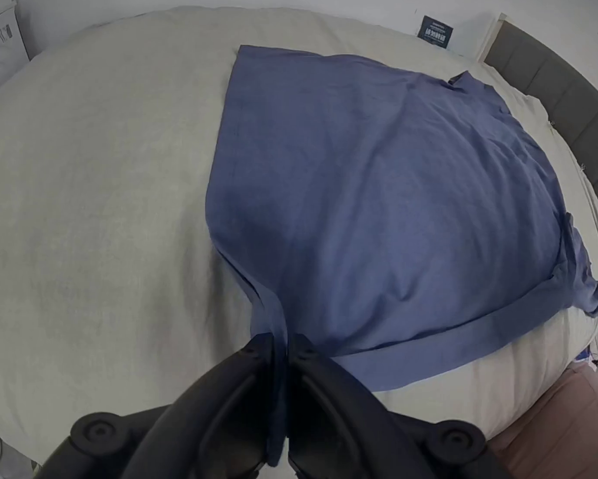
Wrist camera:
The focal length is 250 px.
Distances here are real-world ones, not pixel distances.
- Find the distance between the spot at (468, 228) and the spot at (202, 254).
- 249 mm
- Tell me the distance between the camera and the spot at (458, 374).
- 153 mm
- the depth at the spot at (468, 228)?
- 216 mm
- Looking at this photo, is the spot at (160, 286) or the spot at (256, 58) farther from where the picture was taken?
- the spot at (256, 58)
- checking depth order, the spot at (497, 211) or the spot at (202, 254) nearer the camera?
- the spot at (202, 254)
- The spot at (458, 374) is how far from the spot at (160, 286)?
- 235 mm
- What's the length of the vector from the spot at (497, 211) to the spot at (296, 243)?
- 257 mm
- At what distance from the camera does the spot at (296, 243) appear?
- 177 mm
